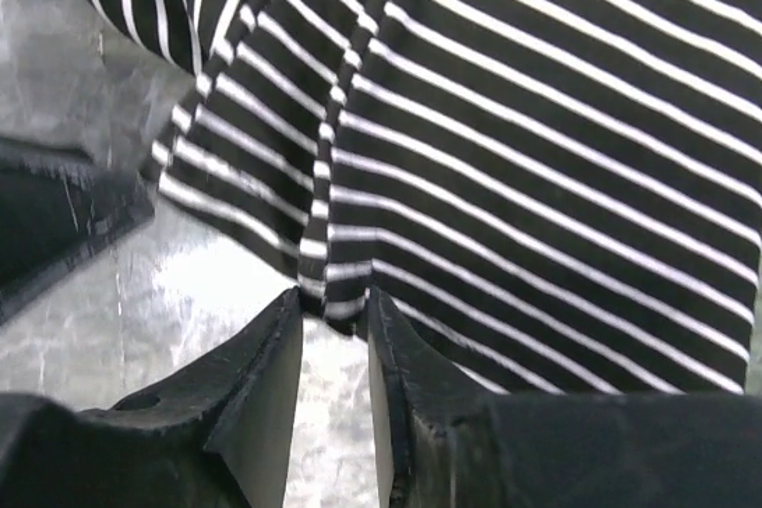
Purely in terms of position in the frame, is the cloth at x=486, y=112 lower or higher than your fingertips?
higher

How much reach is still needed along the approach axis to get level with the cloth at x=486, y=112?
around 45mm

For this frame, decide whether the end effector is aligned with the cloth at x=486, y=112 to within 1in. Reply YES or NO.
NO

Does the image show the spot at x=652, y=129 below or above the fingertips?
above

